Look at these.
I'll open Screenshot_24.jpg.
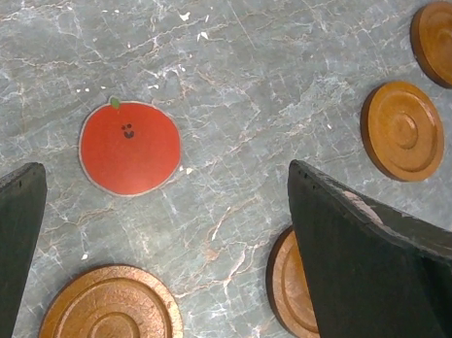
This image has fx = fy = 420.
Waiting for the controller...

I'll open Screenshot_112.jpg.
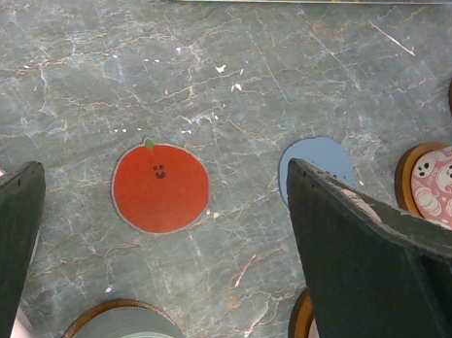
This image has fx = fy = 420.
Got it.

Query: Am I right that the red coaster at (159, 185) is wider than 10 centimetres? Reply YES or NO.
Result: NO
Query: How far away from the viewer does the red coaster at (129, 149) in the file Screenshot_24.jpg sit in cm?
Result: ~35.0 centimetres
